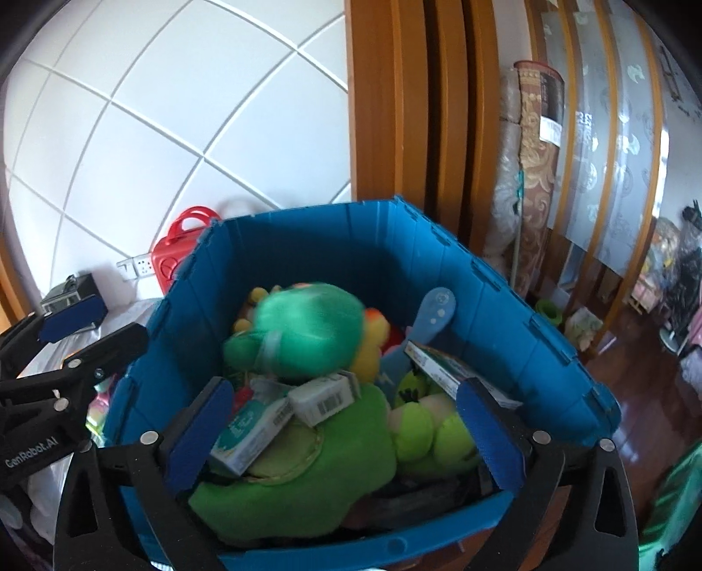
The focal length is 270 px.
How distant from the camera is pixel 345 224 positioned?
1.878ft

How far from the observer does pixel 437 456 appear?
20.1 cm

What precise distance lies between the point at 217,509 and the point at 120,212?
907 mm

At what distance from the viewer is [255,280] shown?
23.43 inches

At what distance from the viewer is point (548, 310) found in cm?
97.1

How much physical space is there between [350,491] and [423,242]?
38.6cm

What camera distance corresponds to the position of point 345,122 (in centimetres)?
69.4

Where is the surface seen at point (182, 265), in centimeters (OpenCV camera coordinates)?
(-23.0, -4.8, 33.0)

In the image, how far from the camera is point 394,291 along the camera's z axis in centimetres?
58.9

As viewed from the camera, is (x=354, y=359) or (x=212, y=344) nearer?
(x=354, y=359)

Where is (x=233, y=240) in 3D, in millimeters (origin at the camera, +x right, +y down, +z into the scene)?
(-243, -128, 540)

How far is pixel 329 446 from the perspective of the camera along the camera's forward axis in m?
0.21

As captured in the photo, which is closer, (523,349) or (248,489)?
(248,489)

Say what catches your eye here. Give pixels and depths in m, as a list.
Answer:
- big green plush (307, 475): 0.189 m
- blue bin (351, 246): 0.599 m
- blue spoon-shaped toy (434, 317): 0.368 m
- green frog hood (307, 330): 0.221 m

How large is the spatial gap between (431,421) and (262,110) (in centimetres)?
82.6

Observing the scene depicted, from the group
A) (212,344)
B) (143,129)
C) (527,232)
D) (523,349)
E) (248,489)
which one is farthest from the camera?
(527,232)

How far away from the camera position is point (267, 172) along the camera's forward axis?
72.4 centimetres

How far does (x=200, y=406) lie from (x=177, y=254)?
0.68 meters
